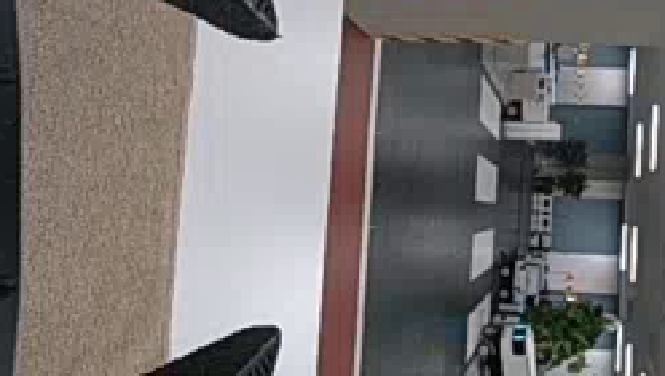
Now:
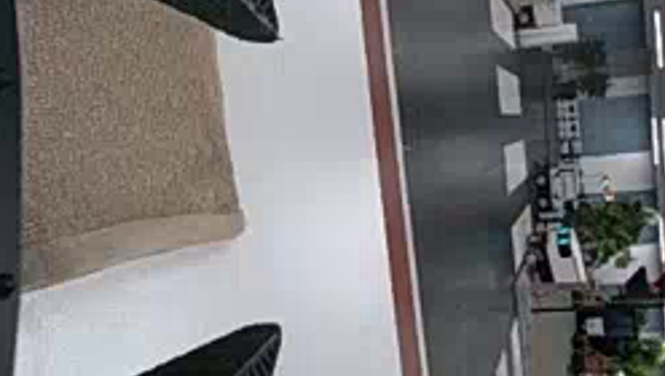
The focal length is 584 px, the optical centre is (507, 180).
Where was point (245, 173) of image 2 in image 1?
[178, 317]
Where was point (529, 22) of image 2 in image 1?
[516, 116]
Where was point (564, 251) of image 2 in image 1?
[518, 347]
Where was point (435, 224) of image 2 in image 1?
[390, 306]
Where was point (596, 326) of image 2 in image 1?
out of view
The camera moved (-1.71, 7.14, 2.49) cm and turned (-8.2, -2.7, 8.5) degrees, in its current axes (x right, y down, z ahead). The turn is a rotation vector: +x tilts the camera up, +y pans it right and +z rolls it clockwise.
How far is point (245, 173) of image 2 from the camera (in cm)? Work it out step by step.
Match in image 1: (178, 317)
Lens distortion: small
With the camera's turn undone = (178, 317) rotated by (8.2, 2.7, -8.5) degrees = (238, 272)
Shift in y = 272 - 173 = 99 px
Pixels from centre = 272 - 180 = 92 px
Depth = (focal length * move down - pixels from centre * move ahead) / shift = (584 * 7.14 - 92 * 2.49) / 99 = (4169.76 - 229.08) / 99 = 3940.68 / 99 = 39.8 cm
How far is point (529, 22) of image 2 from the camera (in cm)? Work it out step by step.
Match in image 1: (516, 116)
Lens distortion: small
With the camera's turn undone = (516, 116) rotated by (8.2, 2.7, -8.5) degrees = (528, 27)
Shift in y = 27 - 22 = 5 px, too small to triangulate
Depth: about 893.9 cm
